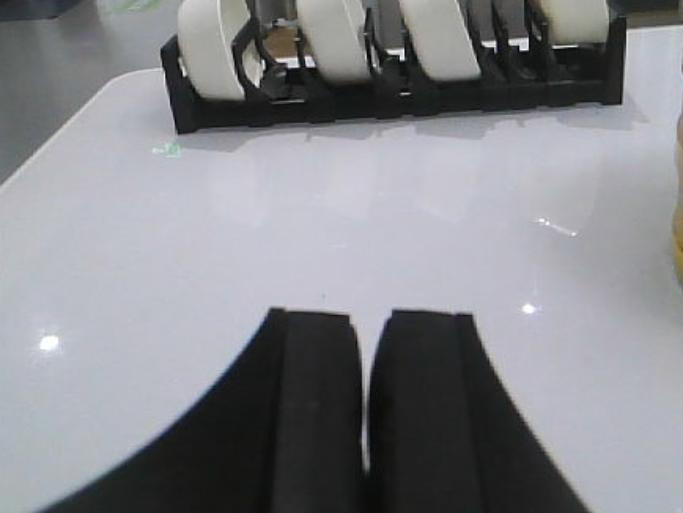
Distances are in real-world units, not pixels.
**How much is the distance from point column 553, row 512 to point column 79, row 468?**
Close to 32.1 centimeters.

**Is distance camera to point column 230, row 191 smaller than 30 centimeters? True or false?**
False.

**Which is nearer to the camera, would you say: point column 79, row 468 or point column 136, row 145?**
Point column 79, row 468 is nearer the lens.

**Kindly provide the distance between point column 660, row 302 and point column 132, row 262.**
Approximately 32.4 centimeters.

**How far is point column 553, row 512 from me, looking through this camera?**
It's 7.7 centimeters away.

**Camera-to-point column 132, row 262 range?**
51.4 centimeters from the camera.

